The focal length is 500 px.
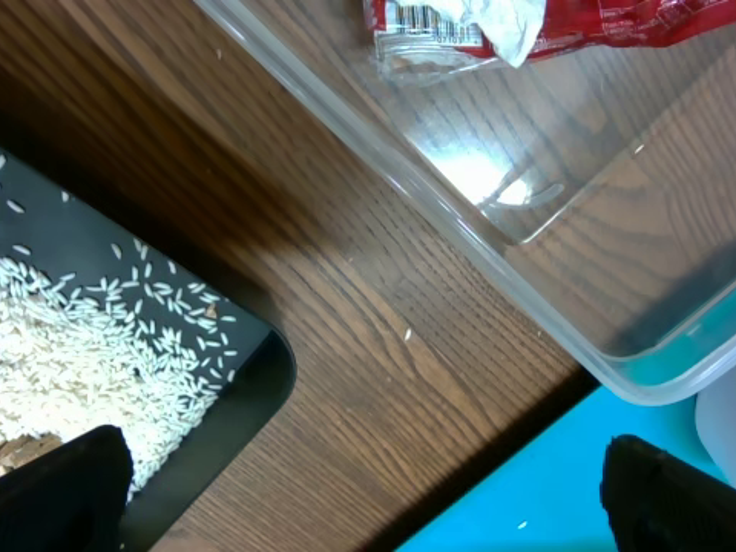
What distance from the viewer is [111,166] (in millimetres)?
187

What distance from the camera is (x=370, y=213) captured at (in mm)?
207

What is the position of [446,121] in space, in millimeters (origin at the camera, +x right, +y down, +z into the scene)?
(31, -61, 197)

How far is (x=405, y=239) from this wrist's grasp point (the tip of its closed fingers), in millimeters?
130

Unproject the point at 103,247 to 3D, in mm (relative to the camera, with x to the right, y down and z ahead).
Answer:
(-103, -11, 193)

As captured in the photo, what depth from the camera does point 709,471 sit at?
0.29 m

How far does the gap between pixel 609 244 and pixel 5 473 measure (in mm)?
285

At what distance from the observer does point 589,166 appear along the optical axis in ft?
0.70

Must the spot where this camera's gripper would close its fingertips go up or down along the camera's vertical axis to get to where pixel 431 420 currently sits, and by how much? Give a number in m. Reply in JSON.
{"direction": "down", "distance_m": 0.039}

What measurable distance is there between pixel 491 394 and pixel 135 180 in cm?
18.9

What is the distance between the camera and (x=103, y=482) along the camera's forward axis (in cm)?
8.7

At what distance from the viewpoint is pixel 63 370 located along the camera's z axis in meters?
0.20

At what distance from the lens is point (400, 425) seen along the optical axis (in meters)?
0.25

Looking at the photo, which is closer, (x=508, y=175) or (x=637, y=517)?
(x=637, y=517)

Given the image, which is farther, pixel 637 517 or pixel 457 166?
pixel 457 166

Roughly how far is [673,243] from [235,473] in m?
0.24

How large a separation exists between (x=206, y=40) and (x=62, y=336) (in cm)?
13.0

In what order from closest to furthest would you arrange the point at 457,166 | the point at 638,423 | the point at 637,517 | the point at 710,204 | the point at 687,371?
the point at 637,517 → the point at 687,371 → the point at 457,166 → the point at 710,204 → the point at 638,423

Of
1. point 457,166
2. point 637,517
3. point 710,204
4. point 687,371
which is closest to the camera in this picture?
point 637,517

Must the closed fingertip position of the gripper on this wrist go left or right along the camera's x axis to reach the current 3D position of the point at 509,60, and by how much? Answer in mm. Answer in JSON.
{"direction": "right", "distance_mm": 46}

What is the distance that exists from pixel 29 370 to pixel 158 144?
10.7 cm

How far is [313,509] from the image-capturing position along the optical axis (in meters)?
0.26

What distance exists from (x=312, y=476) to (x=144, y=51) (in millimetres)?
205

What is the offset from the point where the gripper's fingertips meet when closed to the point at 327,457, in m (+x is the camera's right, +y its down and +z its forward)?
(-0.020, 0.058, 0.157)

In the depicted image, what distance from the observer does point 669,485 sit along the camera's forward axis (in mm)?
75

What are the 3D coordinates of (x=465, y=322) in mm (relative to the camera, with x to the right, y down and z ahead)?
(46, 22, 233)
